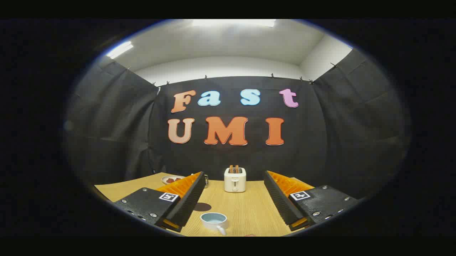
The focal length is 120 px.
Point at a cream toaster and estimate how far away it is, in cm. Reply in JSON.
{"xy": [235, 180], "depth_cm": 62.6}
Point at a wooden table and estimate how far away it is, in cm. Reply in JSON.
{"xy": [249, 209], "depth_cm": 43.8}
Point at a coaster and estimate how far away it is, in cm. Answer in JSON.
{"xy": [202, 206], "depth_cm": 46.7}
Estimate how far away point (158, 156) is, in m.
1.11
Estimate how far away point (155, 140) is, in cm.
114.5
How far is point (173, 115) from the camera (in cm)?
117.2
